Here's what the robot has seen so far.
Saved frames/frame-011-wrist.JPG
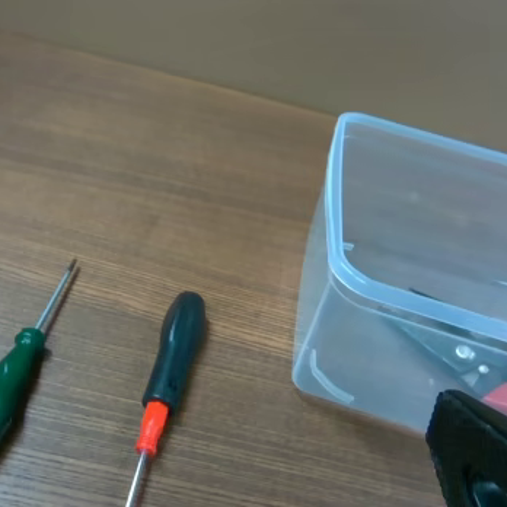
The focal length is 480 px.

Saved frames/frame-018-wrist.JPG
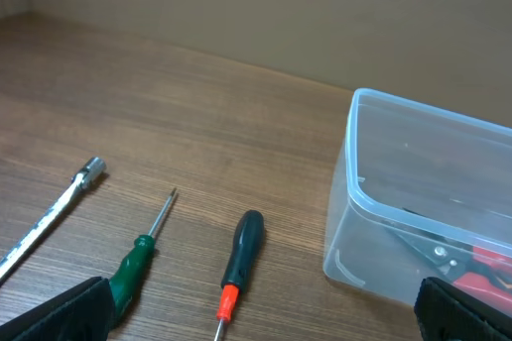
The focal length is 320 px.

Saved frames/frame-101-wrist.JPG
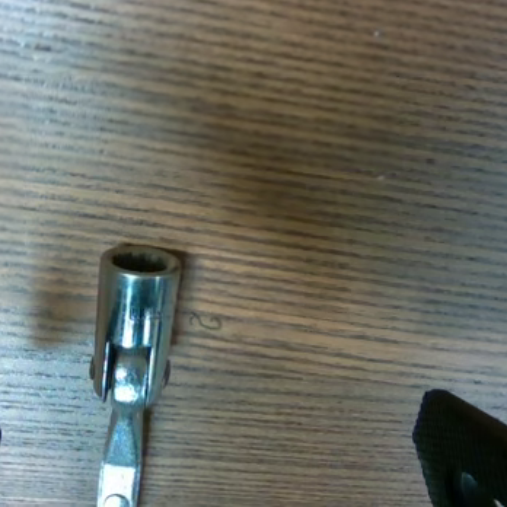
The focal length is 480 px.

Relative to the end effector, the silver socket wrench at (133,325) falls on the left.
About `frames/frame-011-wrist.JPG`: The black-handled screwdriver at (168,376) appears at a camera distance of 239 mm.
